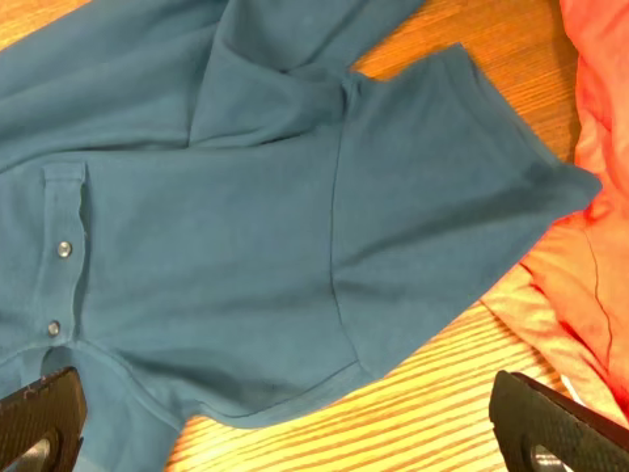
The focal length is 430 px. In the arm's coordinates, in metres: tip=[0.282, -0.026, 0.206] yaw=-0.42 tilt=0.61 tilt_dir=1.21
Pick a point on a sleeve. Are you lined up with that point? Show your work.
Sleeve: pixel (455, 188)
Spot straight below the gripper: (309, 338)
Error right in the image ≈ 0.106 m
Error up in the image ≈ 0.109 m
Image right, in the arm's axes = (cos(yaw), sin(yaw)) = (cos(-0.42), sin(-0.42)) = (0.913, -0.408)
Image up, in the arm's axes = (-sin(yaw), cos(yaw)) = (0.408, 0.913)
Move = error right · image right + error up · image up = 0.106 · (0.913, -0.408) + 0.109 · (0.408, 0.913) = (0.141, 0.056) m
Target = tip + move = (0.282, -0.026) + (0.141, 0.056) = (0.423, 0.030) m
Distance to move = √(0.141² + 0.056²) = 0.152 m
Lined up (within 0.02 m)? 0.152 ≥ 0.02, so no
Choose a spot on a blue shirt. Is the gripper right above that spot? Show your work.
Blue shirt: pixel (199, 216)
Spot straight below the gripper: (309, 338)
Error right in the image ≈ -0.083 m
Error up in the image ≈ 0.088 m
Image right, in the arm's axes = (cos(yaw), sin(yaw)) = (cos(-0.42), sin(-0.42)) = (0.913, -0.408)
Image up, in the arm's axes = (-sin(yaw), cos(yaw)) = (0.408, 0.913)
Move = error right · image right + error up · image up = -0.083 · (0.913, -0.408) + 0.088 · (0.408, 0.913) = (-0.040, 0.114) m
Target = tip + move = (0.282, -0.026) + (-0.040, 0.114) = (0.242, 0.088) m
Distance to move = √((-0.040)² + 0.114²) = 0.121 m
Lined up (within 0.02 m)? 0.121 ≥ 0.02, so no
